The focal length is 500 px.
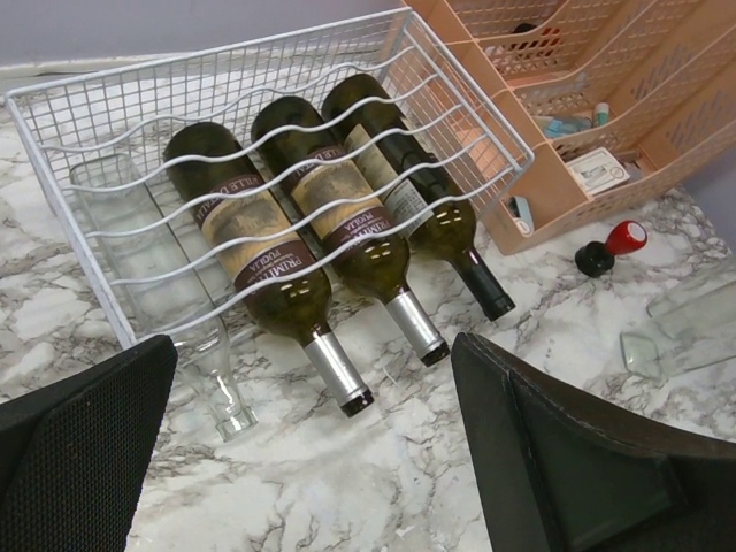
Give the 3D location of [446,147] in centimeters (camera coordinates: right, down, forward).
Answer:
(8.1, -13.4, 52.8)

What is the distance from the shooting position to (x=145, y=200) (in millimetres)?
476

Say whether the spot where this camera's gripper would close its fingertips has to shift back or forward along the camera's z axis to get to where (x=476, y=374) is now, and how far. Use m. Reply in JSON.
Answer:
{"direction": "back", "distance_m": 0.019}

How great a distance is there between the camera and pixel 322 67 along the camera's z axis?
0.617 metres

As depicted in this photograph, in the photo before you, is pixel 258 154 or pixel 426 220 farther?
pixel 258 154

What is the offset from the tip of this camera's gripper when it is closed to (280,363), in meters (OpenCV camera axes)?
(-0.064, 0.059, 0.301)

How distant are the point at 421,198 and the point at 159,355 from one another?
387 millimetres

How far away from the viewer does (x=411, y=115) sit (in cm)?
55.0

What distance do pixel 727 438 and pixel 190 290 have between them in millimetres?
603

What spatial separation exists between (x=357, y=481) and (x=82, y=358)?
25.3 centimetres

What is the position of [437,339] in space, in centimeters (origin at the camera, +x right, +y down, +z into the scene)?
(6.1, 5.7, 44.9)

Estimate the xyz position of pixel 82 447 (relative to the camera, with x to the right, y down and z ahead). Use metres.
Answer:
(-0.054, 0.033, 0.090)

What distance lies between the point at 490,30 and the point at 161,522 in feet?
2.382

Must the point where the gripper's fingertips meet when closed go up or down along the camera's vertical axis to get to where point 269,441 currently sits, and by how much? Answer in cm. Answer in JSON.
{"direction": "down", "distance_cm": 11.9}

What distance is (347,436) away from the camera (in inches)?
17.31

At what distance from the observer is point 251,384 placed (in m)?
0.432

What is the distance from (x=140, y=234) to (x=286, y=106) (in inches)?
7.30

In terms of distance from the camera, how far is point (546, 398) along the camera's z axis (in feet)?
0.314

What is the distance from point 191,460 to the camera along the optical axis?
390 millimetres

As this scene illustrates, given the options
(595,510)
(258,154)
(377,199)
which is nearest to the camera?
(595,510)

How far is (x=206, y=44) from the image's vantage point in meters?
0.581

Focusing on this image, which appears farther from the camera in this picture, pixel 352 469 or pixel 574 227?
pixel 574 227

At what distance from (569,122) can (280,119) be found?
1.373 feet

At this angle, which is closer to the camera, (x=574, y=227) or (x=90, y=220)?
(x=90, y=220)

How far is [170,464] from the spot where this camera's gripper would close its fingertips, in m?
0.303

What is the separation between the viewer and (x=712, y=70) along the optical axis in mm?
624

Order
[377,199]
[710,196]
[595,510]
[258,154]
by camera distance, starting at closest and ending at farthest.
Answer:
[595,510] < [377,199] < [258,154] < [710,196]
